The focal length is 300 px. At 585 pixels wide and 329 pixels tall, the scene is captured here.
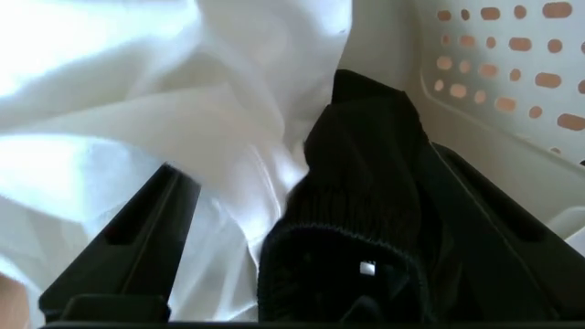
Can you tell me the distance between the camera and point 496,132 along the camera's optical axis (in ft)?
1.18

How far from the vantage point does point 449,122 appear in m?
0.40

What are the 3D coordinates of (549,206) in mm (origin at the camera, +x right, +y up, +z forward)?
(256, -41, 291)

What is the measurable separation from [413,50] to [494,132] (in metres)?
0.17

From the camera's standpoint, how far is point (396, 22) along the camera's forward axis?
1.365ft

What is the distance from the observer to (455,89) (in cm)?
41.3

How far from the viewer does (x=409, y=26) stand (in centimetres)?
42.2

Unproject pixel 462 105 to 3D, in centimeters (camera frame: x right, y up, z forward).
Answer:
(23.3, 8.1, 40.0)

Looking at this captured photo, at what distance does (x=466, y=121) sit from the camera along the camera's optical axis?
38.9 centimetres

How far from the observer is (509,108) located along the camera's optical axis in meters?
0.35

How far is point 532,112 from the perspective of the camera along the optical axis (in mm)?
328

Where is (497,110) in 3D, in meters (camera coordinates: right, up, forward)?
(0.253, 0.067, 0.361)

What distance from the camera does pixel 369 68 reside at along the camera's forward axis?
1.393 feet
